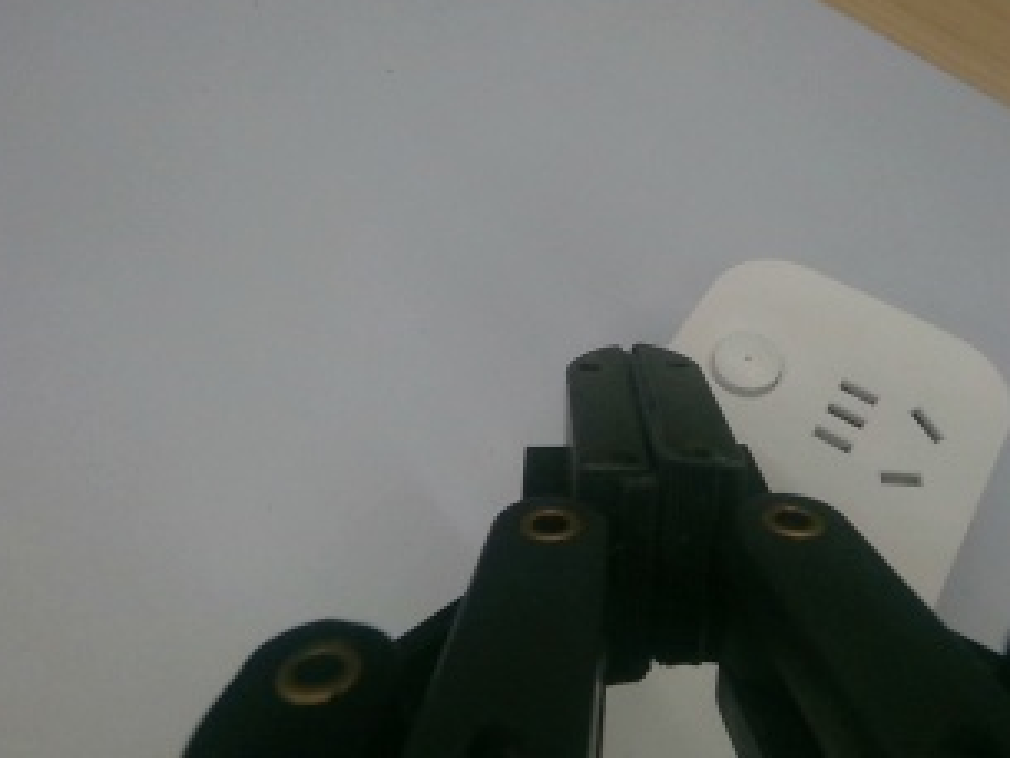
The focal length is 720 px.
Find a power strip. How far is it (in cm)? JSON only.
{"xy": [862, 398], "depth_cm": 14.8}
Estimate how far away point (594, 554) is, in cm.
6.6
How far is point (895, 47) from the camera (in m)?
0.253
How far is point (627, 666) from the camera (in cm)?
7.8
